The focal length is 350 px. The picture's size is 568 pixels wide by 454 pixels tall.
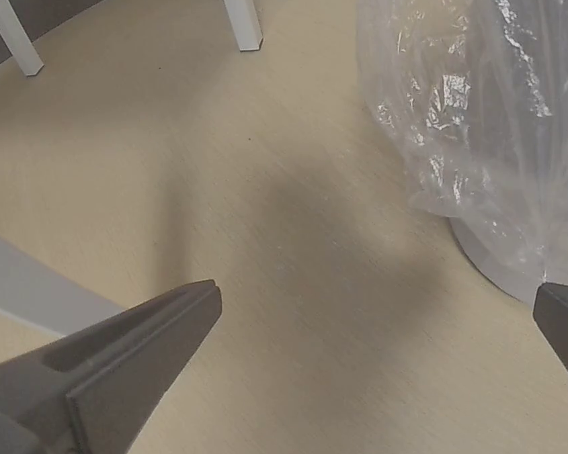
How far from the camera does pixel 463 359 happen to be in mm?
203

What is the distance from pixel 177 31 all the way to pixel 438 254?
44.2 cm

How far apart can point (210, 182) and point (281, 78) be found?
13.9 centimetres

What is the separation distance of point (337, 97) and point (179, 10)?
13.19 inches

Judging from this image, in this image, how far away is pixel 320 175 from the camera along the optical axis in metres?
0.29

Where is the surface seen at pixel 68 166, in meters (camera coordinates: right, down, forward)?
(-0.232, -0.050, 0.355)

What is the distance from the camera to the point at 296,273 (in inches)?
10.07

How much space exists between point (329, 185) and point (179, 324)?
0.679ft

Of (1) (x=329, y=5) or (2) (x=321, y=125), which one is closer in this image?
(2) (x=321, y=125)

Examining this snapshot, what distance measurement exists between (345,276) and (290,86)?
206 mm

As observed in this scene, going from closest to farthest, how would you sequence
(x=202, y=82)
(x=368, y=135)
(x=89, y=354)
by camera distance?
(x=89, y=354)
(x=368, y=135)
(x=202, y=82)

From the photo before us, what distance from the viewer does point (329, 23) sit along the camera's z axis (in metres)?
0.38

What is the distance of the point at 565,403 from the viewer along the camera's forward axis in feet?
0.56

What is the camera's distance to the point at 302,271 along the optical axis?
25.5 centimetres

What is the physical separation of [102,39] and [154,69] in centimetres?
16.5

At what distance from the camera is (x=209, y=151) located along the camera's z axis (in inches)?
12.73

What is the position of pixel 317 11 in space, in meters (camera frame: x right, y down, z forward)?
(0.034, -0.284, 0.402)

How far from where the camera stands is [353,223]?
262mm

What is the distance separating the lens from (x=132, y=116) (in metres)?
0.37

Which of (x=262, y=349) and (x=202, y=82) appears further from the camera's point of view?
(x=202, y=82)

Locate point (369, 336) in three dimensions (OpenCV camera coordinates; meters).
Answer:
(0.052, 0.073, 0.226)

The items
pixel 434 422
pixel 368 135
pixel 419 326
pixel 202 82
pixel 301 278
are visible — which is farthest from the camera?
pixel 202 82

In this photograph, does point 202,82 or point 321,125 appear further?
point 202,82
